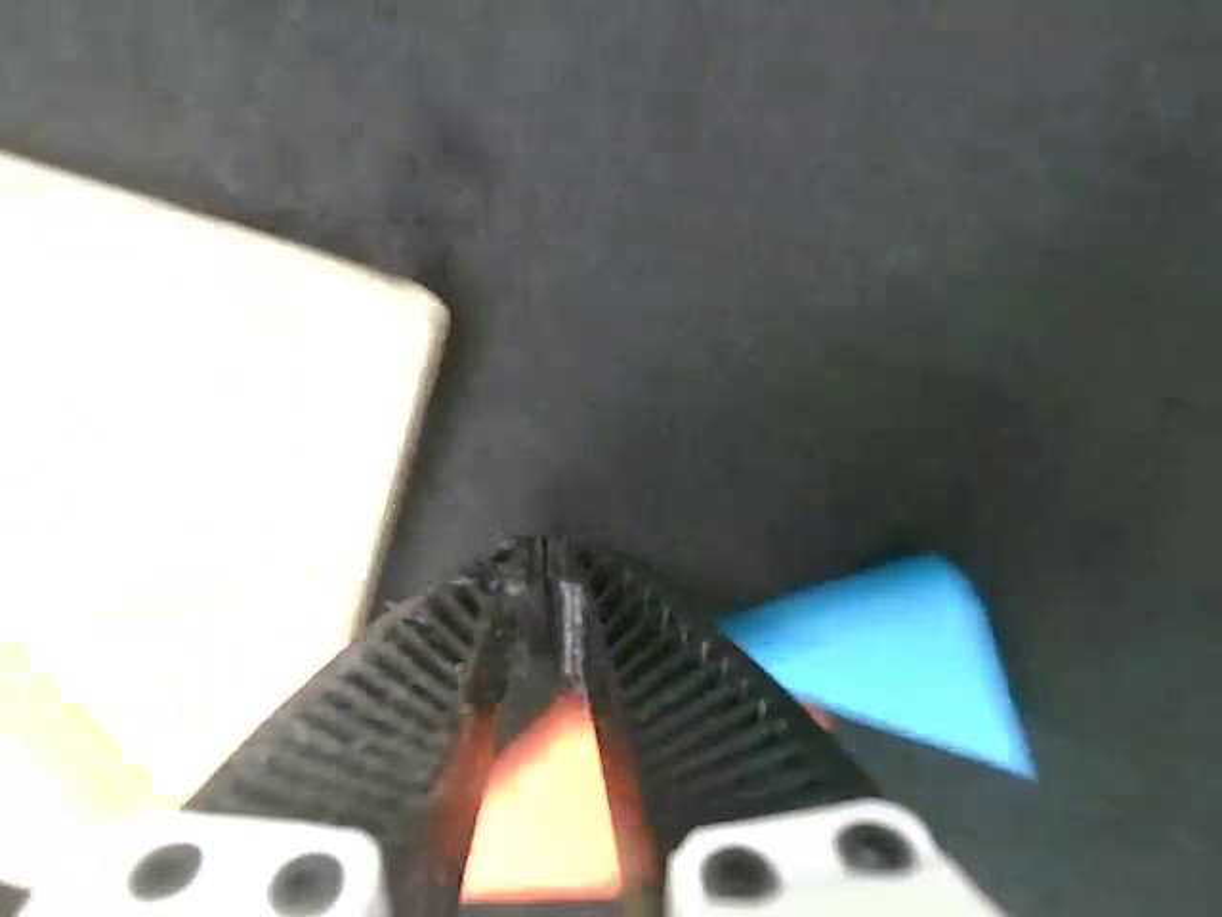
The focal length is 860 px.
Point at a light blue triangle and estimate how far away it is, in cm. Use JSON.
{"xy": [888, 652], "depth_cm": 12.0}
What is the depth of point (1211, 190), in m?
0.102
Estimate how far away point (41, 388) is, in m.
0.116
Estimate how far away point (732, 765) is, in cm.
8.6
